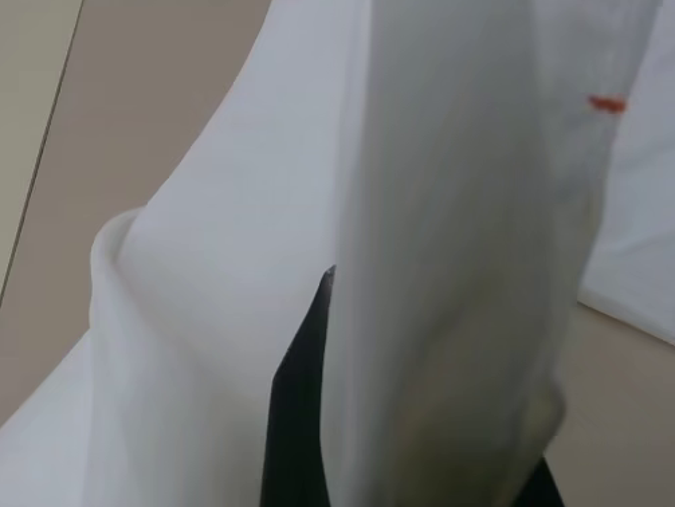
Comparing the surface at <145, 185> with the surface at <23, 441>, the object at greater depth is the surface at <145, 185>.
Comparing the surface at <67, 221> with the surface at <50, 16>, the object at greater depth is the surface at <50, 16>.
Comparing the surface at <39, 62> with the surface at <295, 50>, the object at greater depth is the surface at <39, 62>.
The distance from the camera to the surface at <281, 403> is 7.8 centimetres.
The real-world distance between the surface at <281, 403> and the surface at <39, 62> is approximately 27.6 centimetres.
